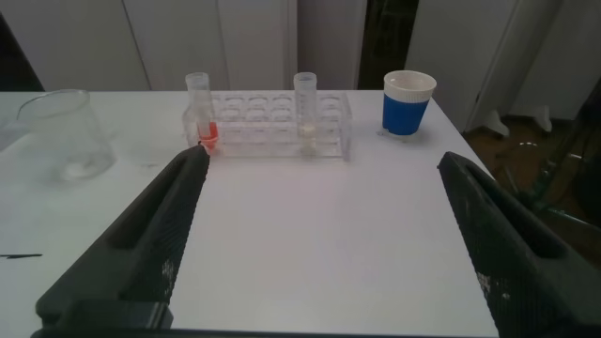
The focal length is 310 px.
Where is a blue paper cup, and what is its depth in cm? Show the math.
Position in the image: (406, 101)
Endpoints: (408, 135), (410, 71)
Apparent size = √((410 - 408)² + (135 - 71)²) = 64 px
Real size ≈ 10.3 cm
Distance = focal length · real size / apparent size = 310 · 10.3 / 64 = 49.9 cm
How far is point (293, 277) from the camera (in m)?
0.31
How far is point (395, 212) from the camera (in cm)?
37.6
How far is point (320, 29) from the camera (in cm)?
120.8
